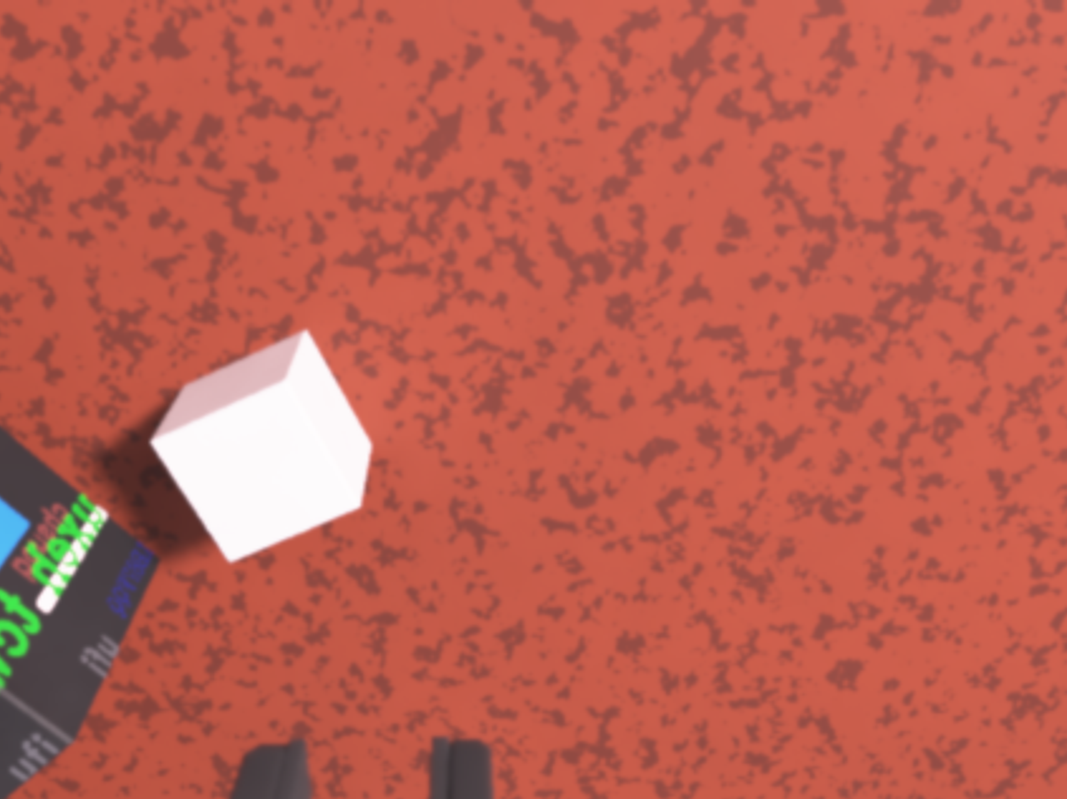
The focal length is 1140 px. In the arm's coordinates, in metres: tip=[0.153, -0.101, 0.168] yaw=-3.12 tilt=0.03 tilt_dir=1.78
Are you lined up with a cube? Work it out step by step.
Cube: at (266, 447)
Spot straight below the gripper: (432, 227)
Offset right in the picture: about -0.038 m
Offset up in the picture: about -0.041 m
Picture right, in the arm's axes = (cos(yaw), sin(yaw)) = (cos(-3.12), sin(-3.12)) = (-1.000, -0.022)
Picture up, in the arm's axes = (-sin(yaw), cos(yaw)) = (0.022, -1.000)
Move = offset right * picture right + offset up * picture up = -0.038 * (-1.000, -0.022) + (-0.041) * (0.022, -1.000) = (0.037, 0.042) m
Target = tip + move = (0.153, -0.101) + (0.037, 0.042) = (0.190, -0.059) m
Length of the move = sqrt(0.037^2 + 0.042^2) = 0.056 m
Lined up (within 0.02 m)? 0.056 >= 0.02, so no
